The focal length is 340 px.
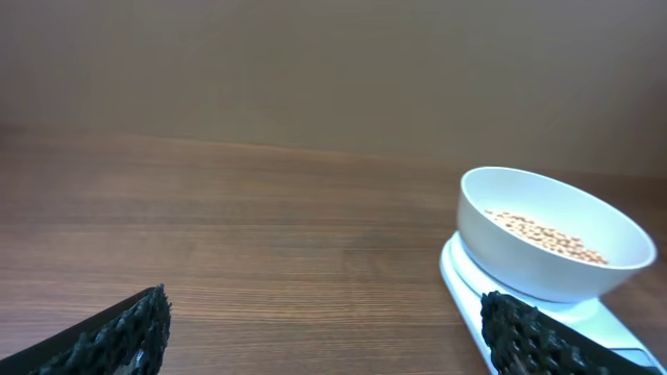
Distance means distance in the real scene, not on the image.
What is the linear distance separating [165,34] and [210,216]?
0.300 meters

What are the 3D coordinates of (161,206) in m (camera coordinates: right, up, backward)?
(-0.213, -0.022, -0.411)

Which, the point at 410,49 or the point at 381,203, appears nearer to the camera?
the point at 381,203

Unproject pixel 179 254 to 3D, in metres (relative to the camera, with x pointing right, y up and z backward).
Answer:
(-0.160, -0.068, -0.346)

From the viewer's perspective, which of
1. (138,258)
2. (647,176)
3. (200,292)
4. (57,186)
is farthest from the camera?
(647,176)

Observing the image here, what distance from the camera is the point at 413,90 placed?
0.592 metres

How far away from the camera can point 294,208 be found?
17.73 inches

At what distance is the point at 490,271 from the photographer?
313 millimetres

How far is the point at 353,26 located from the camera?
1.736 feet

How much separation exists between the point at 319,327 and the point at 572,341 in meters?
0.252

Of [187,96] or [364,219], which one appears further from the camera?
[187,96]

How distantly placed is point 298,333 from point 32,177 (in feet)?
1.329

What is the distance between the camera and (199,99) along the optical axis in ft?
1.834

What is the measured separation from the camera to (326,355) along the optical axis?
0.272 metres

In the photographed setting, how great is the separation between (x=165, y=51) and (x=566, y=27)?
65.8 centimetres

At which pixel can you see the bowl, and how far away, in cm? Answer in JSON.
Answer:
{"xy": [551, 234], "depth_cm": 37.5}

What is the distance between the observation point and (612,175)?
29.10 inches

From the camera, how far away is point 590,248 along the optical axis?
0.351 meters
